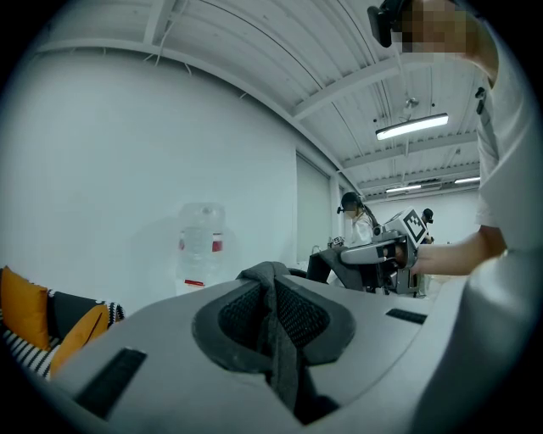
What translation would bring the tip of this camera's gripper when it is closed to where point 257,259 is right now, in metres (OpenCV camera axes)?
(-0.130, 0.385, 1.057)

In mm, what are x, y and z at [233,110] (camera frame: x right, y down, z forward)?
(-399, -1131, 1141)

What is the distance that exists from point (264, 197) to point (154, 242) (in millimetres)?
1017

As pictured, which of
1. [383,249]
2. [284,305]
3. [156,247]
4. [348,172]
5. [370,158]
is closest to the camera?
[284,305]

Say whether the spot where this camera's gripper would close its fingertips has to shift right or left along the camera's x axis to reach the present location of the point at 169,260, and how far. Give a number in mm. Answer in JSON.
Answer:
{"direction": "left", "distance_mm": 685}

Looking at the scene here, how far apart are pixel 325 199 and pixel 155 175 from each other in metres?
2.851

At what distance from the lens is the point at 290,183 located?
1.641m

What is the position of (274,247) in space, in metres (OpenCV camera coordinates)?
(0.044, 0.364, 1.325)

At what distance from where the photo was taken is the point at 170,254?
705 mm

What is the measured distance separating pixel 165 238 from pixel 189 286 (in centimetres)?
37.1

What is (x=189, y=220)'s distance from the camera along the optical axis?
24.00 inches

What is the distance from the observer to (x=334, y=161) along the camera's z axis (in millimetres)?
2604

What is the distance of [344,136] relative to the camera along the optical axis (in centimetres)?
199.7

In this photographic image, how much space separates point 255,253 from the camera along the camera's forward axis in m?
1.163

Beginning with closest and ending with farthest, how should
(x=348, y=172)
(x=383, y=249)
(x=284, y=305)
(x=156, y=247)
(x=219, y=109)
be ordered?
(x=284, y=305), (x=383, y=249), (x=156, y=247), (x=219, y=109), (x=348, y=172)

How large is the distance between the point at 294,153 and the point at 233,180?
1.188 meters

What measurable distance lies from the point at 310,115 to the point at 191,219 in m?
2.159

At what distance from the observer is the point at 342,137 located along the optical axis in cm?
205.8

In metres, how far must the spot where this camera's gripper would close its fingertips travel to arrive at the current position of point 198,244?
0.639

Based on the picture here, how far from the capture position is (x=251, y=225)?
117.0 cm

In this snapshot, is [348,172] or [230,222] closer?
[230,222]

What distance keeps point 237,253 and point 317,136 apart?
2.320 meters

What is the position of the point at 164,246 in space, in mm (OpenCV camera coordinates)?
(-702, 215, 688)

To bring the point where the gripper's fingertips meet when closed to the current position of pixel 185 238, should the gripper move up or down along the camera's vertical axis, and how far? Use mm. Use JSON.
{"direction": "down", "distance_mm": 78}

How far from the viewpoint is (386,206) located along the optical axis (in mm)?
4208

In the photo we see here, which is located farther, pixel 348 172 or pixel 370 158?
pixel 348 172

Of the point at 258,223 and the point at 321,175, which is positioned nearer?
the point at 258,223
